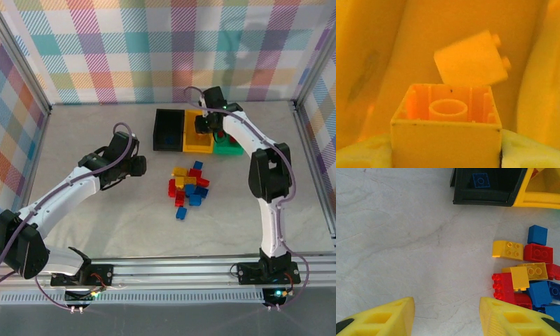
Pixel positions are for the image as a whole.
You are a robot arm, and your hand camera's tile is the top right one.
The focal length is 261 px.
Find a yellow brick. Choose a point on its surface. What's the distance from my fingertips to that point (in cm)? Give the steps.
Where the fingertips would meet: at (444, 145), depth ≈ 9.3 cm
Yellow brick: at (444, 139), depth ≈ 7.1 cm
Ahead = object depth − fingertip depth = 7.1 − 9.3 = -2.2 cm
Right of the fingertips ≈ 0.0 cm
Down from the fingertips ≈ -1.0 cm
Distance = √(ahead² + right² + down²) = √((-2.2)² + 0.0² + (-1.0)²) = 2.4 cm
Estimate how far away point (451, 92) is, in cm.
9.7
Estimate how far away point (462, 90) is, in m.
0.096
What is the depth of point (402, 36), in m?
0.197
